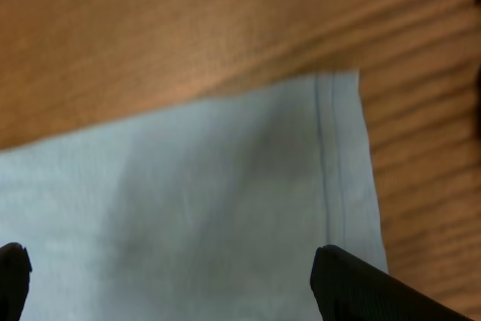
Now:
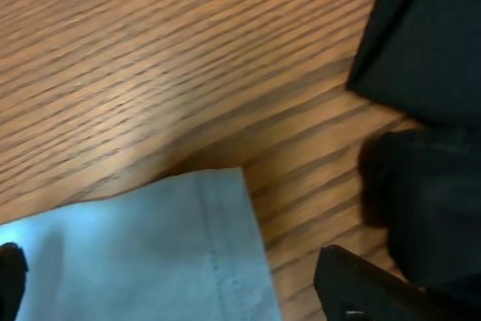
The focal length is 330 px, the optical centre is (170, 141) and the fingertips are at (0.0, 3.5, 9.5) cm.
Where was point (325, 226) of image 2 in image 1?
[433, 135]
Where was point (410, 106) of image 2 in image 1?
out of view
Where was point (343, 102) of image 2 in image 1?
[470, 16]
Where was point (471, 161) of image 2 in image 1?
out of view
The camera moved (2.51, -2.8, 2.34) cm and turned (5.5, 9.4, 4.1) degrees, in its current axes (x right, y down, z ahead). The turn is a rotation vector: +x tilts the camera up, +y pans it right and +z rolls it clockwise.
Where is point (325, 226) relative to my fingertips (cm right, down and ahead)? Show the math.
In image 1: (433, 135)
Lens distortion: small
With the camera's turn undone = (433, 135) rotated by (-5.5, -9.4, -4.1) degrees = (354, 151)
Disparity in y = 151 - 226 = -75 px
Pixels from centre = 151 - 141 = 10 px
Depth = (focal length * move down - pixels from centre * move ahead) / disparity = (330 * (-2.8) - 10 * 2.34) / (-75) = (-924 - 23.4) / (-75) = -947.4 / (-75) = 12.6 cm
Right of the camera = (x - centre x) * depth / focal length = (325 - 170) * 12.6 / 330 = 5.9 cm
Down from the camera = (y - centre y) * depth / focal length = (226 - 141) * 12.6 / 330 = 3.2 cm
From the fingertips = (right, down, depth) - fingertips = (5.9, 3.2, 12.6) - (0.0, 3.5, 9.5) = (5.9, -0.3, 3.1) cm
Between the fingers? no
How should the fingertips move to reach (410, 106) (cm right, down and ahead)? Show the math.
In image 1: out of view, so can't triangulate
Depth by eye: about 11.5 cm
Right of the camera = (x - centre x) * depth / focal length = (410 - 170) * 11.5 / 330 = 8.4 cm
Down from the camera = (y - centre y) * depth / focal length = (106 - 141) * 11.5 / 330 = -1.2 cm
From the fingertips = (right, down, depth) - fingertips = (8.4, -1.2, 11.5) - (0.0, 3.5, 9.5) = (8.4, -4.7, 2.0) cm
Between the fingers? no
